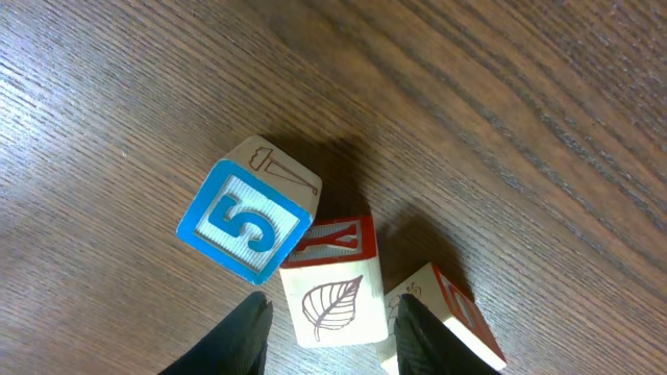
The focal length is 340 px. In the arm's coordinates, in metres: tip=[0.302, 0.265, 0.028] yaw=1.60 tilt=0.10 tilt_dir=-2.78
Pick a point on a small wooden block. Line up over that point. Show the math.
Small wooden block: at (329, 270)
Where the gripper would land: (330, 295)
Error right in the image ~ -0.001 m
Error up in the image ~ 0.008 m
Image right, in the arm's axes = (cos(yaw), sin(yaw)) = (cos(1.60), sin(1.60)) = (-0.029, 1.000)
Image up, in the arm's axes = (-sin(yaw), cos(yaw)) = (-1.000, -0.029)
Move = error right * image right + error up * image up = -0.001 * (-0.029, 1.000) + 0.008 * (-1.000, -0.029) = (-0.008, -0.001) m
Target = tip + move = (0.302, 0.265) + (-0.008, -0.001) = (0.294, 0.264) m
Length of the move = sqrt((-0.008)**2 + (-0.001)**2) = 0.008 m
Lined up before moving (within 0.02 m)? 0.008 < 0.02, so yes
